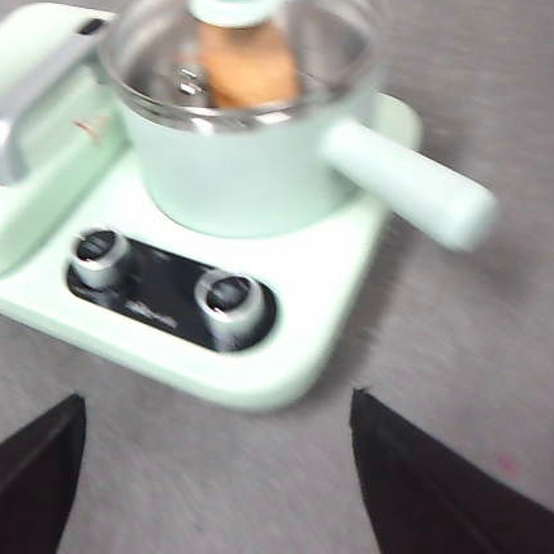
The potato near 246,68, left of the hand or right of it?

Right.

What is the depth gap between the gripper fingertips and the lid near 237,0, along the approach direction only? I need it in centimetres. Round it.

23cm.

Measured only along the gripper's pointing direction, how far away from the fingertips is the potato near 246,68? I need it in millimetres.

238mm.

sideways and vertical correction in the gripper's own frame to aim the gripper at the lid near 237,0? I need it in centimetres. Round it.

1cm to the right, 9cm up.

